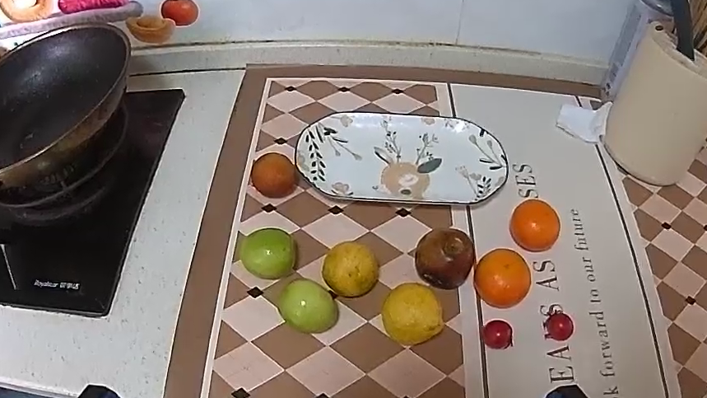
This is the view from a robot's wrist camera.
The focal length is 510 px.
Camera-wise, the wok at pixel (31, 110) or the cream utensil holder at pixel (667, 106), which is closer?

cream utensil holder

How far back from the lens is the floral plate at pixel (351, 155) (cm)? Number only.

66.8

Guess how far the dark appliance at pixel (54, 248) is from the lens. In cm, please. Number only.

59.5

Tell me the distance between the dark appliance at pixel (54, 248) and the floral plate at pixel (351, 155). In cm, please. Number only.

41.7

